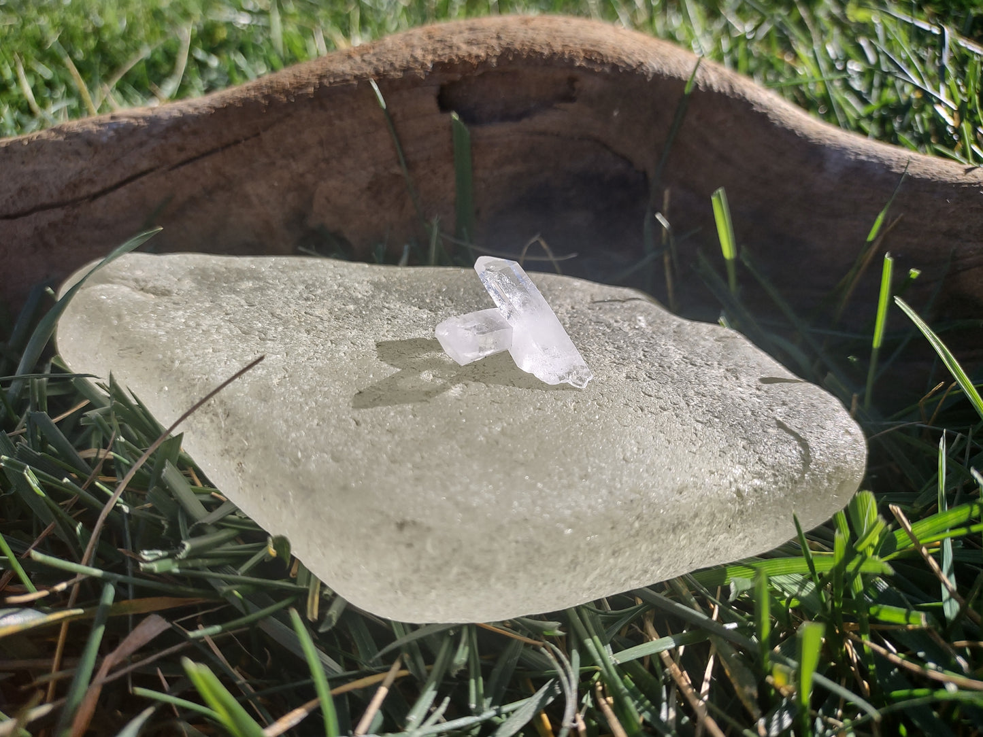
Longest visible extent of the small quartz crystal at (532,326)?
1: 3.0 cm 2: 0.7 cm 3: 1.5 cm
1: 3.0 cm
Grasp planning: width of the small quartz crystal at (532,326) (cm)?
1.1 cm
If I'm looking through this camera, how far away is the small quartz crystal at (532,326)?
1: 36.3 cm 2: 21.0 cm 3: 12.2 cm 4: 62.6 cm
2: 21.0 cm
